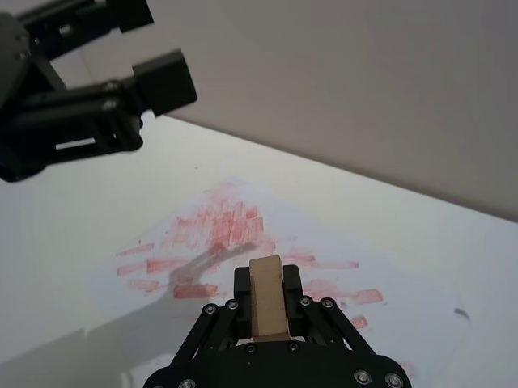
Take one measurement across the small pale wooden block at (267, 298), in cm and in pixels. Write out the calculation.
Actual size: about 1.6 cm
Edges: (251, 301), (283, 297)
Size in pixels = sqrt((283 - 251)^2 + (301 - 297)^2) = 32 px
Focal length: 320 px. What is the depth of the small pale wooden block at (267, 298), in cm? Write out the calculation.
Depth = focal length * actual size / size in pixels = 320 * 1.6 / 32 = 16.0 cm
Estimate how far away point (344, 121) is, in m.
0.37
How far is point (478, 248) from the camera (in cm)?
27.6
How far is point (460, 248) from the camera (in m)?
0.28
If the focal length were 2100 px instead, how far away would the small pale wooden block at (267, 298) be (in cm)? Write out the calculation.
Depth = focal length * actual size / size in pixels = 2100 * 1.6 / 32 = 105.0 cm
